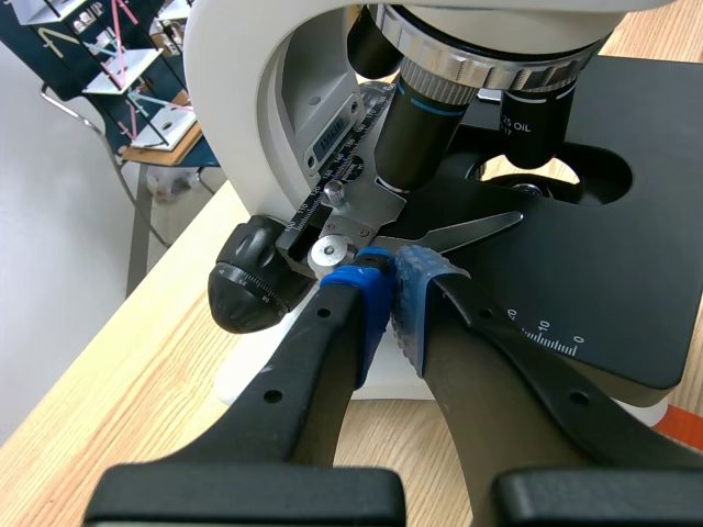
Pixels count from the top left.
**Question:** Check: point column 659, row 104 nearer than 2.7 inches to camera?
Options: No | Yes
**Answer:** No

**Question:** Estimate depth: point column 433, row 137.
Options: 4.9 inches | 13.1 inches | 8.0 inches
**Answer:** 4.9 inches

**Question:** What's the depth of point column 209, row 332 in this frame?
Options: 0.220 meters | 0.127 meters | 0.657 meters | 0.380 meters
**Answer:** 0.380 meters

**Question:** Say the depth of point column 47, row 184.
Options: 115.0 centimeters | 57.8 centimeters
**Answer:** 115.0 centimeters

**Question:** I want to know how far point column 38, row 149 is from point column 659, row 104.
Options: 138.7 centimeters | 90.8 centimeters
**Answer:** 138.7 centimeters

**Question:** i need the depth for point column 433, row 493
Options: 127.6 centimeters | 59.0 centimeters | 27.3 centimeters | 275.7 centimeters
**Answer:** 27.3 centimeters

